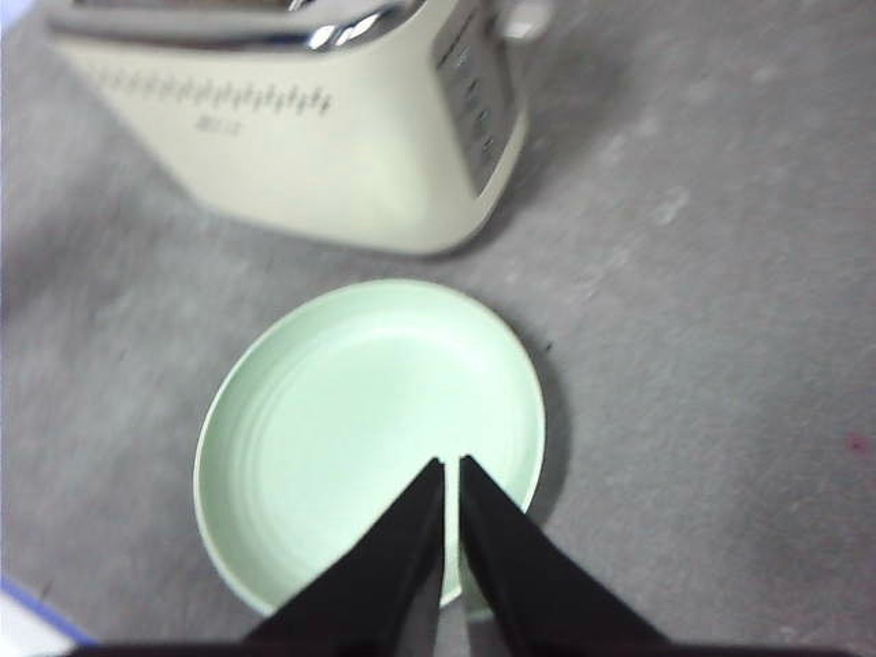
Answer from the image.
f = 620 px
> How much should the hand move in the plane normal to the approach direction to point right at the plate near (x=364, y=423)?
Move 5.0 cm left and 11.3 cm down.
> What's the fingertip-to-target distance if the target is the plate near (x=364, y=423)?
Estimated at 24.8 cm.
